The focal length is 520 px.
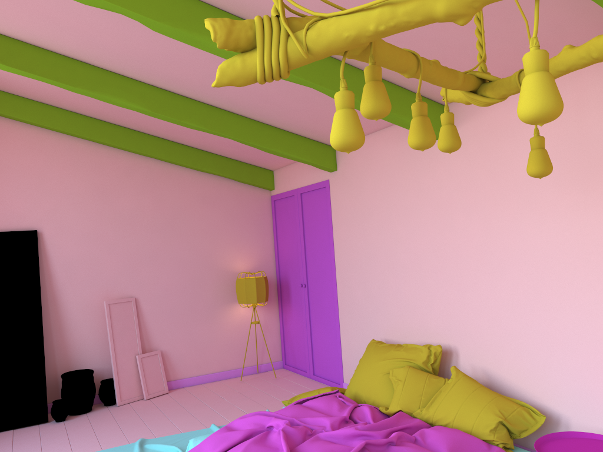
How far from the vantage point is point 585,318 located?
355 cm

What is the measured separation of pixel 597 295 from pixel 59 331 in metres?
5.78

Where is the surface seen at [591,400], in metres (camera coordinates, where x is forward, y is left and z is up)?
(3.54, -1.97, -1.14)

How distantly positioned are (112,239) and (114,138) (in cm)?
131

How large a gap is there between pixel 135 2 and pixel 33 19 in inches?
56.1

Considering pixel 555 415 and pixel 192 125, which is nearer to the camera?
pixel 555 415

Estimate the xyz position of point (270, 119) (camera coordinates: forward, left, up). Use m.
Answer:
(5.63, 0.33, 1.22)

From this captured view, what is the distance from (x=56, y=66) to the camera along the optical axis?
481 cm

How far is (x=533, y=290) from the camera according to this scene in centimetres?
390

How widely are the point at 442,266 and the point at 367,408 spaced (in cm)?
143

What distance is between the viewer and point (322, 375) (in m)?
6.76

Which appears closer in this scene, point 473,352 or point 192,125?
point 473,352

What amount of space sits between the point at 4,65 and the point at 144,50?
1285mm

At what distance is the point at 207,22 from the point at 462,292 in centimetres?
364

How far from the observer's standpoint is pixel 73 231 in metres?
6.52

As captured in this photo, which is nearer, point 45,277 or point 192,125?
point 192,125

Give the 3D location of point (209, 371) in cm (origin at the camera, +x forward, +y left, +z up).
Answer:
(723, 128, -193)

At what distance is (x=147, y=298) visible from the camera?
6899 millimetres

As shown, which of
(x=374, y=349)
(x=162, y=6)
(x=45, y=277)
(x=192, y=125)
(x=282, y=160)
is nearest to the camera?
(x=162, y=6)

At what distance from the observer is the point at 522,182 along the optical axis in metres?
3.94

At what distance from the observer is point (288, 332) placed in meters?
7.60

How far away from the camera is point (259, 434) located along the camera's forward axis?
3.85 meters

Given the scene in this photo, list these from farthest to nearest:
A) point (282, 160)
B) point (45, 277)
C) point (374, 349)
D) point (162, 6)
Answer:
point (282, 160) > point (45, 277) > point (374, 349) > point (162, 6)
